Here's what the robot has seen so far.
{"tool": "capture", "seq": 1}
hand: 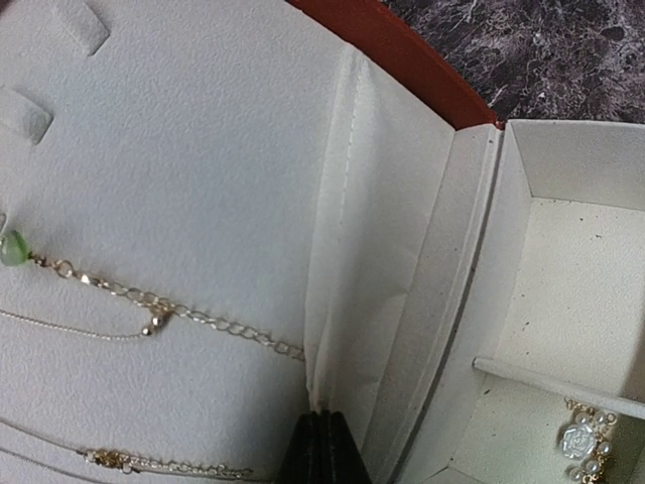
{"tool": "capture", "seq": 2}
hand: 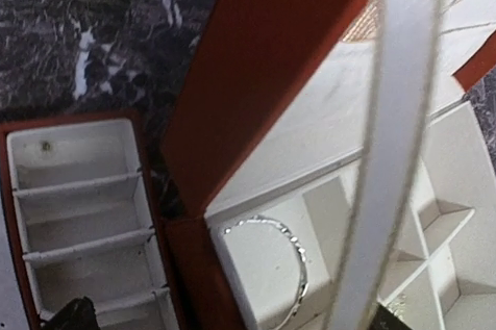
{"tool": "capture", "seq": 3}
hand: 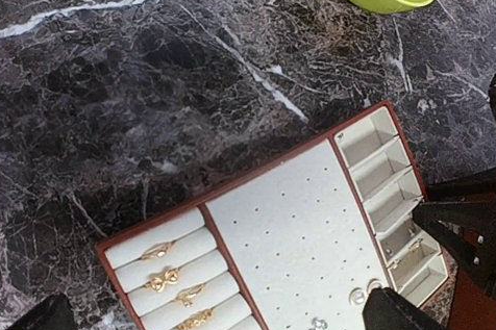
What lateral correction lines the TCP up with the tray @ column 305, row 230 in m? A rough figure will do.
Right: 0.05 m
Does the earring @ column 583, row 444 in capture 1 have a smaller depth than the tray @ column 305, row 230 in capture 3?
Yes
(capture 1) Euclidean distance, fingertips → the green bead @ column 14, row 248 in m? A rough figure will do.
0.09 m
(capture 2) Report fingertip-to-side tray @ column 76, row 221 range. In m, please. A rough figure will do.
0.08 m
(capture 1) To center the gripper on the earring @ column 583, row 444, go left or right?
Right
